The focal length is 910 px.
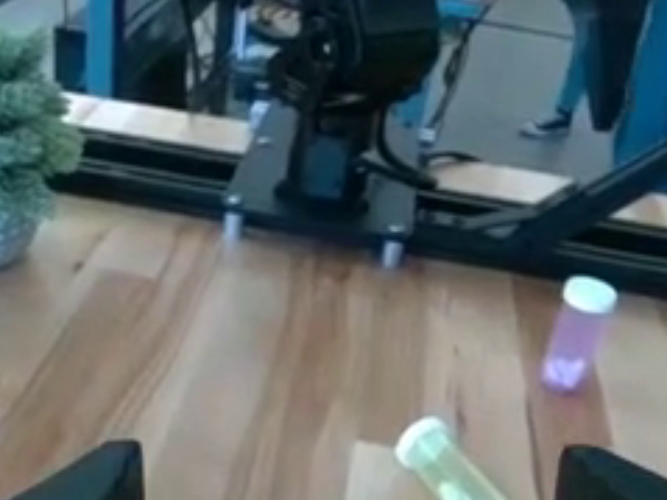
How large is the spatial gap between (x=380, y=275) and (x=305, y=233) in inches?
2.28

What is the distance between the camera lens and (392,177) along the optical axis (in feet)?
2.044

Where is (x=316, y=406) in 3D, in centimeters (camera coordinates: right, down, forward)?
(-0.9, 8.1, 45.9)

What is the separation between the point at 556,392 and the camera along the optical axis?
501mm

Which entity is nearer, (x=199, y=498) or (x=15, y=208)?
(x=199, y=498)

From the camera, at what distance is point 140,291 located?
531 millimetres

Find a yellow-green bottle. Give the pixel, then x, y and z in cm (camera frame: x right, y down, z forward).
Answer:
(461,484), at (5.8, 10.7, 40.6)

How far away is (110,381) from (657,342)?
0.331 m

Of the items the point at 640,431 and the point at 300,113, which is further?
the point at 300,113

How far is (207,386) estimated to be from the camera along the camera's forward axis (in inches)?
18.13

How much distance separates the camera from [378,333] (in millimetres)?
527

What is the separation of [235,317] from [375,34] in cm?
18.8

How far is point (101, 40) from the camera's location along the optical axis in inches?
65.97

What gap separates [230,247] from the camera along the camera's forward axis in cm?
59.5

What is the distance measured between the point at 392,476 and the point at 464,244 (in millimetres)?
230

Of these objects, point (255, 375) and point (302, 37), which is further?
point (302, 37)

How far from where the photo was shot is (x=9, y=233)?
503mm

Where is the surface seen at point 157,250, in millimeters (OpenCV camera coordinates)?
(-113, 1, 578)
